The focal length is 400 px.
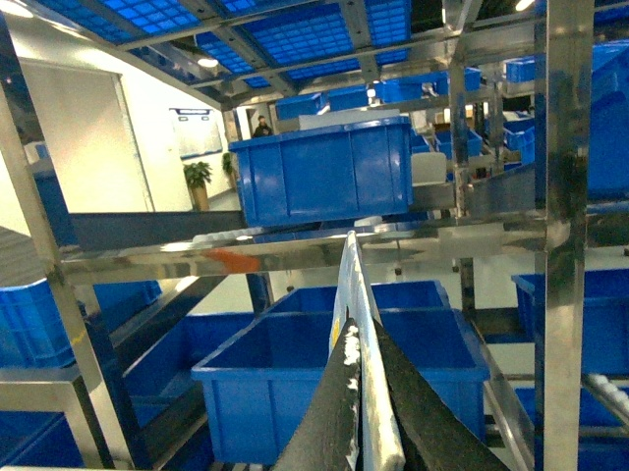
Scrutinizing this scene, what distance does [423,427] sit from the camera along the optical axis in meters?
0.07

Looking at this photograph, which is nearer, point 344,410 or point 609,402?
point 344,410

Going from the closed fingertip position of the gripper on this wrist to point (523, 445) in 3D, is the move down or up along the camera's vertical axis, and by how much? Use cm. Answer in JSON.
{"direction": "down", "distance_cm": 33.2}

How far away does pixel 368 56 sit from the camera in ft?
2.93

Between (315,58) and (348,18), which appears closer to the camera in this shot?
(348,18)

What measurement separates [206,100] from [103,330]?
2.270 ft

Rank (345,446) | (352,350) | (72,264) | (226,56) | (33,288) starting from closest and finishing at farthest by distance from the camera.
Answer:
(345,446) < (352,350) < (72,264) < (33,288) < (226,56)

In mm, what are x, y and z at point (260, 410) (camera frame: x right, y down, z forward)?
(-103, 275, 642)

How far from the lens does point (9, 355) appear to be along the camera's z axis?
71.2 cm

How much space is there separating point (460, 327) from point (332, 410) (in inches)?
29.44

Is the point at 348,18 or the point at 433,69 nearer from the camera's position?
the point at 348,18

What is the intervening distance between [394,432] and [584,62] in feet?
1.35

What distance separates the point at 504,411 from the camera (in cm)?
76.8

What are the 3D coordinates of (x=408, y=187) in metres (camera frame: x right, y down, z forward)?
(0.156, -0.103, 0.730)

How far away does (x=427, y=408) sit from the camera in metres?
0.07

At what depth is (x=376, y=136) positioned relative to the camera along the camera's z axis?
0.72 meters

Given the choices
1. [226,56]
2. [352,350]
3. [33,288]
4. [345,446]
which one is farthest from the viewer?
[226,56]

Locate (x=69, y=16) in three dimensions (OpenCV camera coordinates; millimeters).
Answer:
(-430, -385, 663)

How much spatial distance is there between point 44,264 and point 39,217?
2.75 inches

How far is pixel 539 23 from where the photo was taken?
369mm

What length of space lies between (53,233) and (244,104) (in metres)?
0.74

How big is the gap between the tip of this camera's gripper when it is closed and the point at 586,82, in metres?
0.38

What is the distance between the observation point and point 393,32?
0.85 m

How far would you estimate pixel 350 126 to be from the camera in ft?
2.34

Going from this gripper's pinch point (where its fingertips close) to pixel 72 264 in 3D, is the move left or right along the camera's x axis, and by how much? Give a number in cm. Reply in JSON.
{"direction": "left", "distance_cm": 36.0}

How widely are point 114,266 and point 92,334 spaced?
0.14 metres

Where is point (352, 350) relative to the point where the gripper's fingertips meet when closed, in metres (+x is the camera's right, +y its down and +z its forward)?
(-0.003, 0.000, -0.017)
